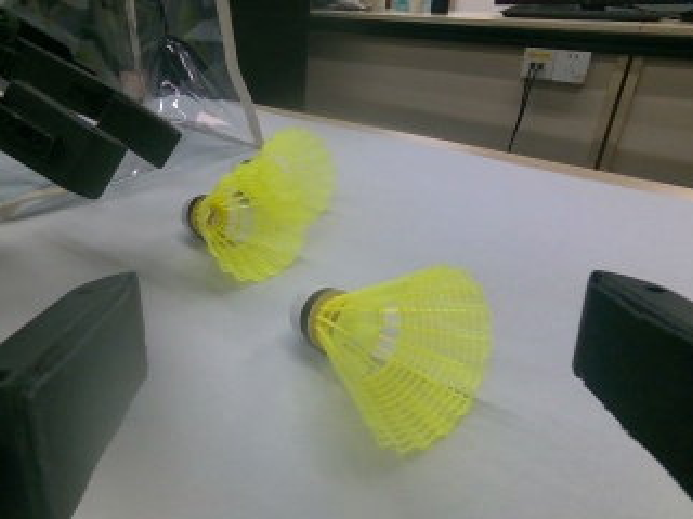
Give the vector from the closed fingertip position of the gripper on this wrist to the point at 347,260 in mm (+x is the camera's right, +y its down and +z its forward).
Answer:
(-2, -8, 166)

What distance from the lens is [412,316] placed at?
193mm

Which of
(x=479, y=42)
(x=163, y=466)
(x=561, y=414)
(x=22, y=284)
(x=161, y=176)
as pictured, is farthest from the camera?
(x=479, y=42)

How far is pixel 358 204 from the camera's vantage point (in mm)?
350

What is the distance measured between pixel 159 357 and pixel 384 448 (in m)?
0.103

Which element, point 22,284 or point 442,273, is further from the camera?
point 22,284

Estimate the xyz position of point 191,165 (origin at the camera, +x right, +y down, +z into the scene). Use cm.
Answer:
(-13.9, -8.4, 41.1)

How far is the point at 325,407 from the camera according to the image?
18.1 cm

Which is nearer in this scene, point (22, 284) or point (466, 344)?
point (466, 344)

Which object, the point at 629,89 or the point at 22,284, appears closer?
the point at 22,284

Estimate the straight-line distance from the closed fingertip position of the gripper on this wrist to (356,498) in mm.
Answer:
77

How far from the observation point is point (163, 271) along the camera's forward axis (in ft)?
0.854

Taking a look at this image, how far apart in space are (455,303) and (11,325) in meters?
0.204

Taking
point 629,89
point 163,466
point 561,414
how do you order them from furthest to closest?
point 629,89 → point 561,414 → point 163,466

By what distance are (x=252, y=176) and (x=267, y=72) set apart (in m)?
1.124

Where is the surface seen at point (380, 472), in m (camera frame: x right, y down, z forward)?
(0.011, 0.072, 0.158)

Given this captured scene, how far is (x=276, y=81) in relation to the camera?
130.3 centimetres

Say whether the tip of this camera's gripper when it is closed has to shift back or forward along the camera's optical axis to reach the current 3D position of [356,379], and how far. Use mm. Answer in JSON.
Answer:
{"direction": "forward", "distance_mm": 50}

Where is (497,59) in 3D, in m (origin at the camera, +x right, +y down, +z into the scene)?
(0.459, -0.614, 1.468)

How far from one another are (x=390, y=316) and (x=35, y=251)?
21.7 centimetres

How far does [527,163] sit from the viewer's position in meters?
0.510

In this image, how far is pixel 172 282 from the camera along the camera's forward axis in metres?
0.251

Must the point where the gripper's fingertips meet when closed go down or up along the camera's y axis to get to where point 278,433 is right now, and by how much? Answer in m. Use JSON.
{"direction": "down", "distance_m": 0.055}

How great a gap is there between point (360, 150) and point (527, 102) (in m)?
1.197

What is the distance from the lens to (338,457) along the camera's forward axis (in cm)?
16.2

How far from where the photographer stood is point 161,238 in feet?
0.964

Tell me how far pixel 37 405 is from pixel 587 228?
1.123ft
